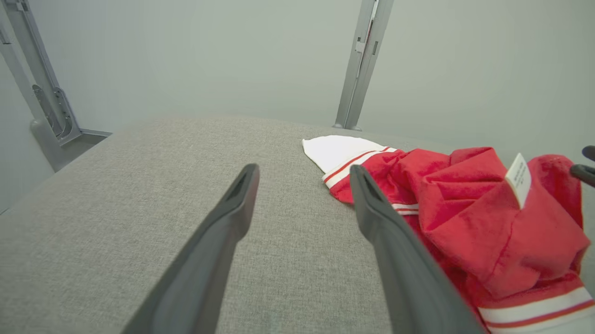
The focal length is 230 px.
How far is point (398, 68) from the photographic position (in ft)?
2.115

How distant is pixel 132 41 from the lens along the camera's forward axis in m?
0.660

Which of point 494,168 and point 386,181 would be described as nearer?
point 494,168

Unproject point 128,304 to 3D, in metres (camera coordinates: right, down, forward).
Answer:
(-0.122, 0.105, 0.158)

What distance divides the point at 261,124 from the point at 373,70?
1.375 ft

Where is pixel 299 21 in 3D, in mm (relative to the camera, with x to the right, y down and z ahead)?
(7, -372, 600)

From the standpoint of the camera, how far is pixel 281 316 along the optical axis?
0.537 feet

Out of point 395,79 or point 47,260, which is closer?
point 47,260

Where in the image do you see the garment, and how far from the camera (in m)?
(487, 223), 0.156 m

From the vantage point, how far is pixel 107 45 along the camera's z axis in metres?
0.672

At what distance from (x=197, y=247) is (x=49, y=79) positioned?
1111 millimetres

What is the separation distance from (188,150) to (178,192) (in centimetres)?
8.5

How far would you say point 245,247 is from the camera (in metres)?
0.202

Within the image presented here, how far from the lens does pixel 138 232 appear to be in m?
0.204

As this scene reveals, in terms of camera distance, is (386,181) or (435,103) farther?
(435,103)

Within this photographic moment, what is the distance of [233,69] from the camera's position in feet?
2.248

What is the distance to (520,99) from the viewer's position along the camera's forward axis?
0.658 meters

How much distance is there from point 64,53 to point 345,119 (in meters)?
0.938
